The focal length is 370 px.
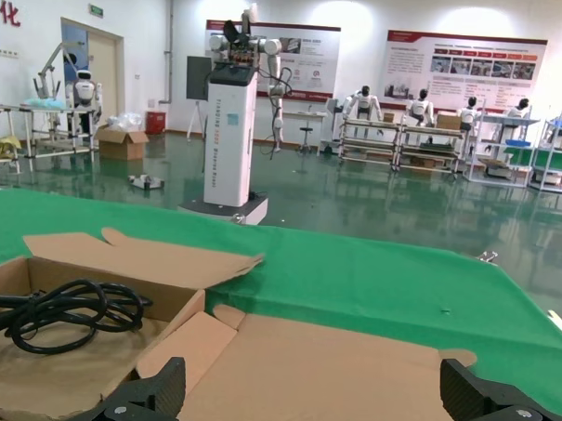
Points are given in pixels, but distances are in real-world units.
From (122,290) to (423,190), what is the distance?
492.3 centimetres

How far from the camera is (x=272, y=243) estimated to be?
0.72 meters

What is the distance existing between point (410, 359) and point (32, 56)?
20.095ft

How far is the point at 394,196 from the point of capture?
447.9 cm

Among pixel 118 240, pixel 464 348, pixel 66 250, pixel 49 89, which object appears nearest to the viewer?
pixel 464 348

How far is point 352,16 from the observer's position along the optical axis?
241.84 inches

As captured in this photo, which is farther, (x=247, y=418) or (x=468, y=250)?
(x=468, y=250)

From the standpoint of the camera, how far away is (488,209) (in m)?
4.21

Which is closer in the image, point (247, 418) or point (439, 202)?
point (247, 418)

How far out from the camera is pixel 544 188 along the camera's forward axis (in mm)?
5343

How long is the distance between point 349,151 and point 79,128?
4.19 m

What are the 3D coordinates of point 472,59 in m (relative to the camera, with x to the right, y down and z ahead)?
(3.161, -2.487, 5.957)

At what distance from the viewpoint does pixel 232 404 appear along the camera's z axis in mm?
298

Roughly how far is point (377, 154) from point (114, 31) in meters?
4.80

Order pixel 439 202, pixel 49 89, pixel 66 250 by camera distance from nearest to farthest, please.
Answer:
pixel 66 250 < pixel 439 202 < pixel 49 89

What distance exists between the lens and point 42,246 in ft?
1.68

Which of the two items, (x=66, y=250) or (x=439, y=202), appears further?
(x=439, y=202)

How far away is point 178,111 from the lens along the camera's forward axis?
708.6cm

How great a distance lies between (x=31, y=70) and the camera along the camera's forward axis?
491.8cm

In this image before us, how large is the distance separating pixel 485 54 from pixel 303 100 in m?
3.09

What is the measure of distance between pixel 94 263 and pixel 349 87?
21.378ft

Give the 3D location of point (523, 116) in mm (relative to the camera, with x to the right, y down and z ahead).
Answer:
(3856, -1493, 5706)

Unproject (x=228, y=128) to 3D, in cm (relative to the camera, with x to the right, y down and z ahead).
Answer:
(-36.5, -57.3, 257.1)
